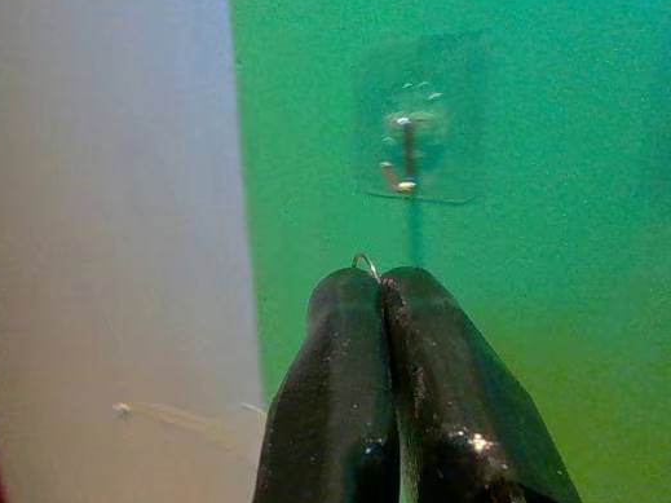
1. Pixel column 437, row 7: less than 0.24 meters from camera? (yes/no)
yes
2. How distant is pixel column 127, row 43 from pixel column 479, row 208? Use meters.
around 0.241 meters
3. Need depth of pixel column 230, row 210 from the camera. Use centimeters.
around 27.3 centimeters
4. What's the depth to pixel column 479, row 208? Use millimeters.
around 167 millimeters
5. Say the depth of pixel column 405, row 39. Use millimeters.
around 174 millimeters
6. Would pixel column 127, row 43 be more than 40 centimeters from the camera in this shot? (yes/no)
no
